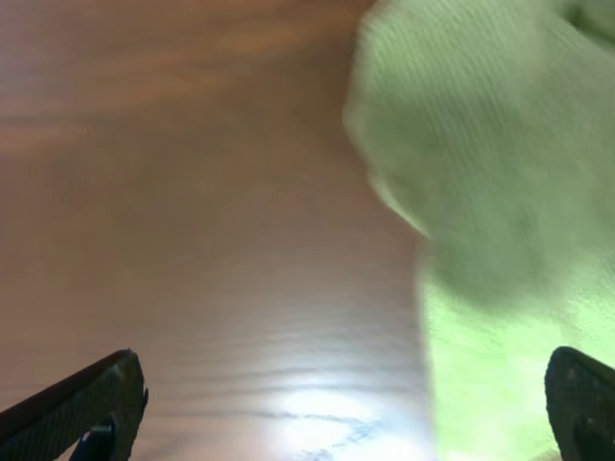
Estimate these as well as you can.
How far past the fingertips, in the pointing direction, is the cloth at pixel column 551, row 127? Roughly 10.6 cm ahead of the tips.
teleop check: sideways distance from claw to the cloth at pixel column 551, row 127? Something like 8.9 cm right.
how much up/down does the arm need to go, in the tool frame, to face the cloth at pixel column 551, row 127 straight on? A correction of 3.7 cm up.
